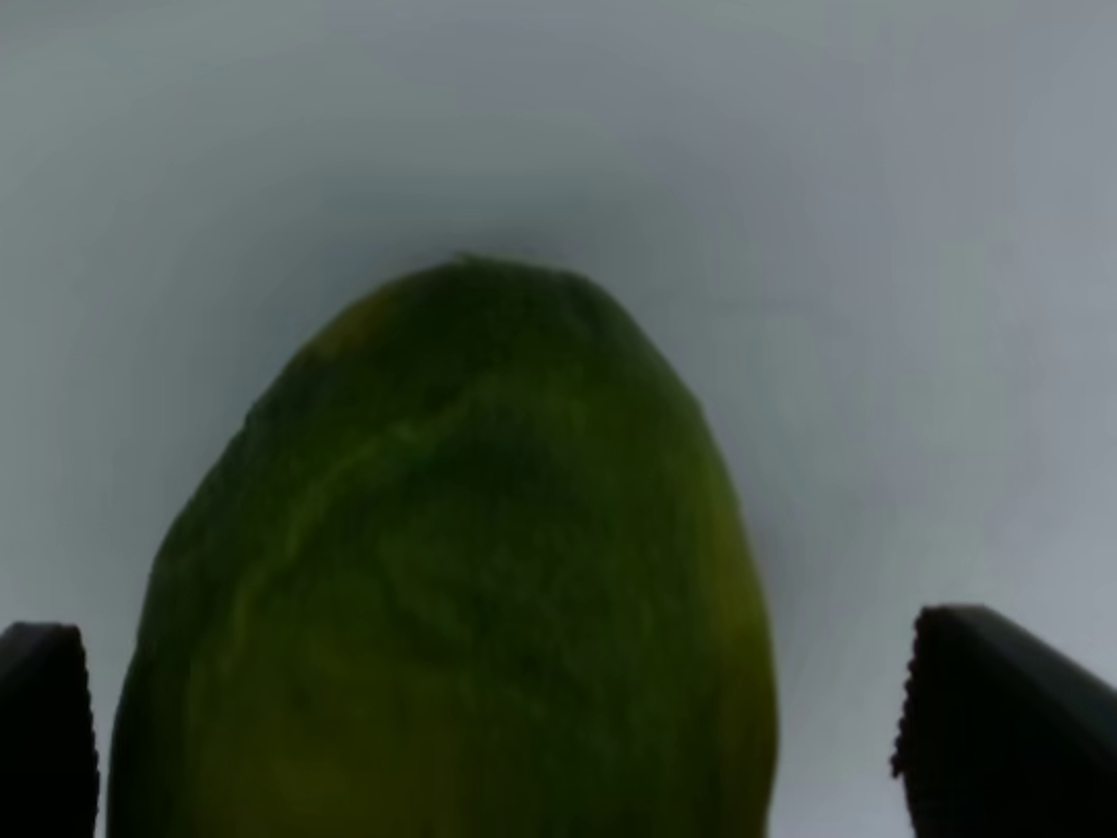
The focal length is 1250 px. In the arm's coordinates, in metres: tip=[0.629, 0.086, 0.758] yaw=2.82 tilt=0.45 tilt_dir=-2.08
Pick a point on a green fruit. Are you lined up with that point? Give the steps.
Green fruit: at (456, 570)
Spot straight below the gripper: (500, 654)
Gap right in the picture: about -0.006 m
Gap up in the picture: about 0.013 m
Picture right, in the arm's axes = (cos(yaw), sin(yaw)) = (cos(2.82), sin(2.82)) = (-0.949, 0.316)
Picture up, in the arm's axes = (-sin(yaw), cos(yaw)) = (-0.316, -0.949)
Move = gap right * picture right + gap up * picture up = -0.006 * (-0.949, 0.316) + 0.013 * (-0.316, -0.949) = (0.002, -0.014) m
New position = tip + move = (0.629, 0.086) + (0.002, -0.014) = (0.631, 0.072) m
Distance to move = sqrt(0.002^2 + (-0.014)^2) = 0.014 m
Lined up (within 0.02 m)? 0.014 < 0.02, so yes
